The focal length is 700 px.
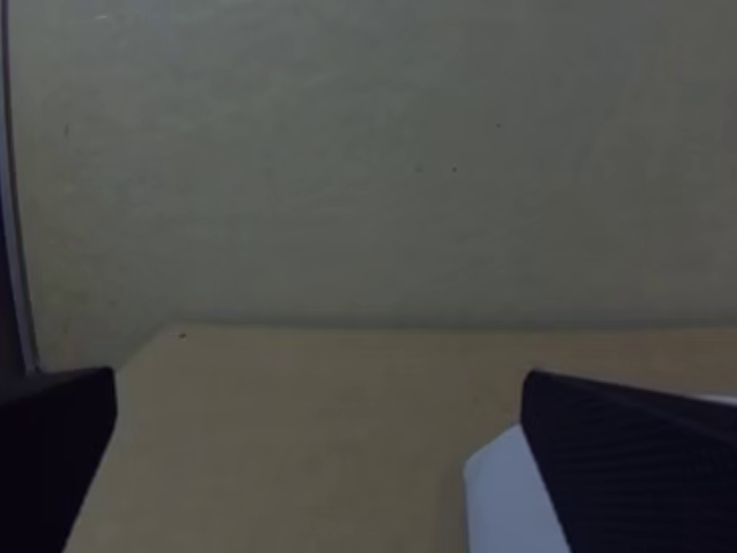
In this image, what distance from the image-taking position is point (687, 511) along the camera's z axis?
68 mm

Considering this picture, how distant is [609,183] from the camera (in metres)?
0.555

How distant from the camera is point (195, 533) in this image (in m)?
0.298

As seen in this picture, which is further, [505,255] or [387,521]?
[505,255]

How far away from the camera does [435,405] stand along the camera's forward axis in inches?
16.71

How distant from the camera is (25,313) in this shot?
63.7 cm

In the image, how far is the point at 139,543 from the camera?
28.9cm

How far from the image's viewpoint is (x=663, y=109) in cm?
53.2

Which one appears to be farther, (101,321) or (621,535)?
(101,321)

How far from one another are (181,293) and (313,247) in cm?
13.4

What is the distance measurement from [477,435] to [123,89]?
1.382 feet

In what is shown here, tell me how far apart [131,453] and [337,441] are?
116 millimetres

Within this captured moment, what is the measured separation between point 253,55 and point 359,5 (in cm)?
9.9

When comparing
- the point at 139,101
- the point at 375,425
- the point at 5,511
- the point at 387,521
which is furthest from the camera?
the point at 139,101

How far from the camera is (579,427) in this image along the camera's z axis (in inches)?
3.62

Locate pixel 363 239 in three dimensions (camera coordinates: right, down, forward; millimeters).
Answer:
(-4, -32, 591)

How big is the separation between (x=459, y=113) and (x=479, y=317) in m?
0.177

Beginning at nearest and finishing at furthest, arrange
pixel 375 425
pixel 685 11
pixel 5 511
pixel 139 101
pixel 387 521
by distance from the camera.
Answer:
1. pixel 5 511
2. pixel 387 521
3. pixel 375 425
4. pixel 685 11
5. pixel 139 101

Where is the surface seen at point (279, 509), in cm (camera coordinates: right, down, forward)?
(-4.1, 11.3, 32.0)

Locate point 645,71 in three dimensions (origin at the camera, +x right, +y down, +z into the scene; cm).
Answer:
(23.3, -16.5, 52.6)

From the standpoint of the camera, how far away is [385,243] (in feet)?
1.937

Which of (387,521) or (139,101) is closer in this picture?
(387,521)

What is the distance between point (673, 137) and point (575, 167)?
0.091 metres
